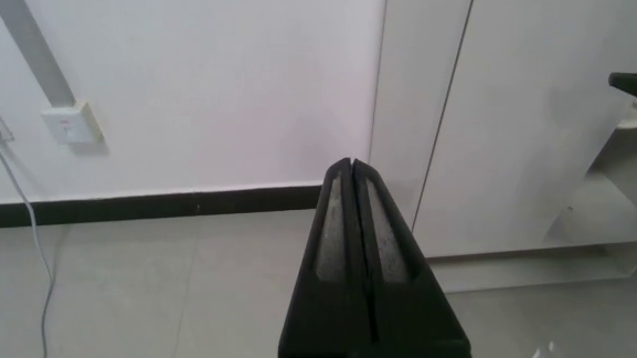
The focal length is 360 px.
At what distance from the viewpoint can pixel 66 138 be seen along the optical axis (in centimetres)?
61.6

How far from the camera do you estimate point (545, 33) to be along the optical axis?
1.175 feet

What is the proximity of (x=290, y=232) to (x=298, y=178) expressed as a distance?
0.116 metres

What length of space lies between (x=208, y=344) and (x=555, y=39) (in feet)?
2.154

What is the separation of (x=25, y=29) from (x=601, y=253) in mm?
1125

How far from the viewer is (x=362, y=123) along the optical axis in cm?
68.8

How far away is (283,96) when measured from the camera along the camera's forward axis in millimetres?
638

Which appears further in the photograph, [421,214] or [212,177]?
[212,177]

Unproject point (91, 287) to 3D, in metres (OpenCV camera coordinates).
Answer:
(-0.431, 0.206, 0.669)

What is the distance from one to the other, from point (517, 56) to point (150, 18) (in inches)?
19.82

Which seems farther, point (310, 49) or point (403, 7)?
point (310, 49)

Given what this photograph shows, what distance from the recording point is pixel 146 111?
626mm

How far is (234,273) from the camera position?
2.284 feet

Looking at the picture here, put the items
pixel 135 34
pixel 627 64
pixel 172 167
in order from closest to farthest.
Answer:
1. pixel 627 64
2. pixel 135 34
3. pixel 172 167

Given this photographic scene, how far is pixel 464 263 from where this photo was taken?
0.709m

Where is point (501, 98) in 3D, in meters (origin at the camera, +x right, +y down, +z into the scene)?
(0.207, -0.091, 0.402)

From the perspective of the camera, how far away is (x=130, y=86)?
0.598 metres

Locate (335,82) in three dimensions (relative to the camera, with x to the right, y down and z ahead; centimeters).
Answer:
(2.8, -17.0, 63.2)

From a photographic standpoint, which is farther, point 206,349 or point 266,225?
point 266,225

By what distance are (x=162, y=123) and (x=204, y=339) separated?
1.276 feet

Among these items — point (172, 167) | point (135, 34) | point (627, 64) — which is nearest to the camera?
point (627, 64)

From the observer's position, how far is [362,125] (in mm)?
691

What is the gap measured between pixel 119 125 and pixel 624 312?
3.374ft
